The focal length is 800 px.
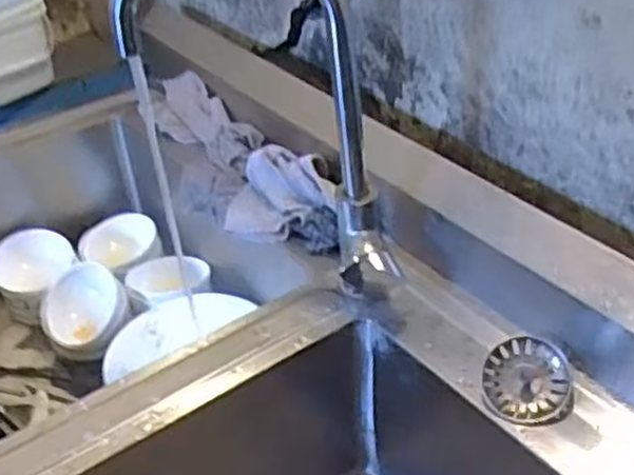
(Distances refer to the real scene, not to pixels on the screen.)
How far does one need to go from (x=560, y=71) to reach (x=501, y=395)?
0.989 ft

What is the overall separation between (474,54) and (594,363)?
1.090 feet

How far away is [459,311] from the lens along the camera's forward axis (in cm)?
81.7

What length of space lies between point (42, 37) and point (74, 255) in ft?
1.142

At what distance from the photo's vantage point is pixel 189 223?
1.195 m

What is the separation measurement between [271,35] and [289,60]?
0.041 metres

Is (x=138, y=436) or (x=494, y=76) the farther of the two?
(x=494, y=76)

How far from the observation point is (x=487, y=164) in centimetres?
87.6

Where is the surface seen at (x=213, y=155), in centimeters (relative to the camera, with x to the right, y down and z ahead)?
(-13.8, -11.0, 107.2)

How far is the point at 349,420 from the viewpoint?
93.3 centimetres

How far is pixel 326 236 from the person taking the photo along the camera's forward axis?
89.0 cm

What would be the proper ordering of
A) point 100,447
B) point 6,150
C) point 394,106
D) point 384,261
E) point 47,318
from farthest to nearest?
point 6,150, point 47,318, point 394,106, point 384,261, point 100,447

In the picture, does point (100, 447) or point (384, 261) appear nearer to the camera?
point (100, 447)

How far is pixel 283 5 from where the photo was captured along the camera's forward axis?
1041mm

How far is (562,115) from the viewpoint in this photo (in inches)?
29.69

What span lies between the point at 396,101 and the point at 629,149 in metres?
0.317

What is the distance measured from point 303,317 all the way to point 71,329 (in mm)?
426

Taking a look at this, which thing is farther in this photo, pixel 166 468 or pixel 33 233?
pixel 33 233

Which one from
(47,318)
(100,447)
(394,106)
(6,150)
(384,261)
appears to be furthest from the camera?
(6,150)

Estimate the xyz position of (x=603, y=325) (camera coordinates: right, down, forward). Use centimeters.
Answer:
(25.3, 7.8, 69.7)

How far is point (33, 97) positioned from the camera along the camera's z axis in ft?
4.208

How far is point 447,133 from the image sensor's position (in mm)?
901

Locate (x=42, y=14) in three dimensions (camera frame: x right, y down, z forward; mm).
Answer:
(-415, -338, 1226)
